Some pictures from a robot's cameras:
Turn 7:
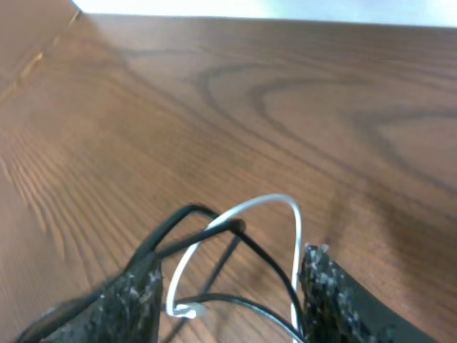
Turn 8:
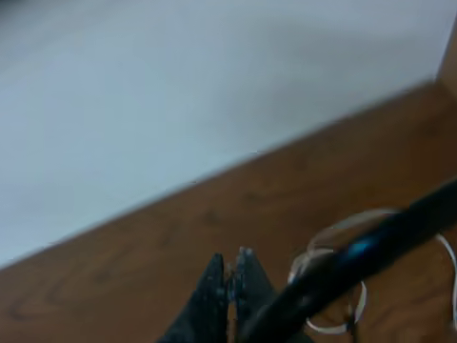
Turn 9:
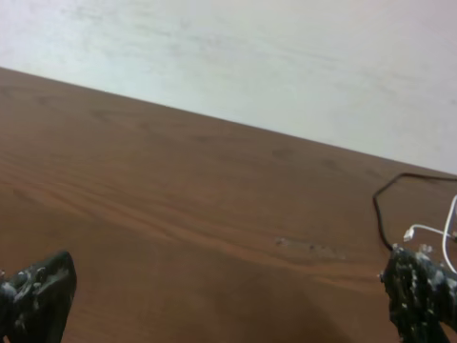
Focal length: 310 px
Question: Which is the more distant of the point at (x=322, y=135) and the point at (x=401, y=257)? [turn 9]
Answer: the point at (x=322, y=135)

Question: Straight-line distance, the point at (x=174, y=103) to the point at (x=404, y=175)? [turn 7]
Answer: Around 10.1 in.

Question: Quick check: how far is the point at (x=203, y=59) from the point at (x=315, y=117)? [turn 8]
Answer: The distance is about 9.9 in.

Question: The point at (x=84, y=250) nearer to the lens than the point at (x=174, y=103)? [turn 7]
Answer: Yep

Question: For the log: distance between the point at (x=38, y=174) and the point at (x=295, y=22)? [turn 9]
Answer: That's roughly 18.2 in.

